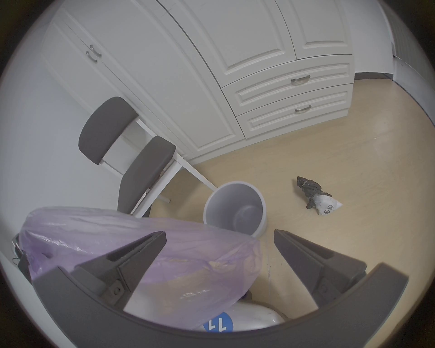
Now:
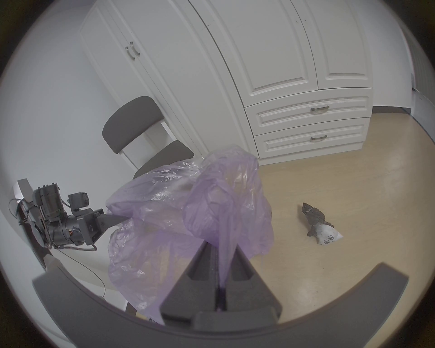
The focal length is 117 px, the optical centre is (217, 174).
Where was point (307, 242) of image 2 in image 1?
[307, 215]
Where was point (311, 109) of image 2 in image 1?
[292, 80]
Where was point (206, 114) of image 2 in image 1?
[182, 102]
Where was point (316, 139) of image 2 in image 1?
[300, 111]
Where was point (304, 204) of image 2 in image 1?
[299, 178]
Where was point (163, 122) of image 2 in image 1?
[138, 120]
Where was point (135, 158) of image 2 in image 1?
[117, 163]
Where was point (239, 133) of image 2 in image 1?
[220, 116]
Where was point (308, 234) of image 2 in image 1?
[308, 207]
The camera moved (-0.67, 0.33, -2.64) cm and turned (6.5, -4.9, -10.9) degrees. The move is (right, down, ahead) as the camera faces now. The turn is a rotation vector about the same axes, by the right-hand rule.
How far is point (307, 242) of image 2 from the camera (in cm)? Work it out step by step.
Match in image 1: (307, 215)
Lens distortion: too large to triangulate
Depth by eye: about 39.9 cm
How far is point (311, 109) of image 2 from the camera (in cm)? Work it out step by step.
Match in image 1: (292, 80)
Lens distortion: too large to triangulate
Depth by eye: about 45.6 cm
